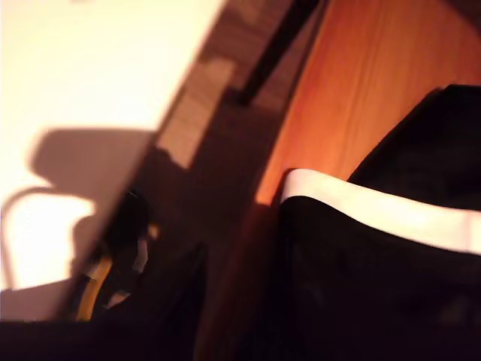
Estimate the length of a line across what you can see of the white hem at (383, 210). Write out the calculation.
Real size ≈ 2.6 cm
Opposite edges: (379, 229), (388, 194)
Size in the image = sqrt((388 - 379)^2 + (229 - 194)^2) = 36 px
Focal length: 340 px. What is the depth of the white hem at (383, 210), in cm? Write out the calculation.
Depth = focal length * real size / size in the image = 340 * 2.6 / 36 = 24.6 cm
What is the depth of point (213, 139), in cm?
22.7
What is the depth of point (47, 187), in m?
0.182
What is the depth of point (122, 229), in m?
0.197
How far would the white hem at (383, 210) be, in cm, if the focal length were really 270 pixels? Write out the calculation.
Depth = focal length * real size / size in the image = 270 * 2.6 / 36 = 19.5 cm
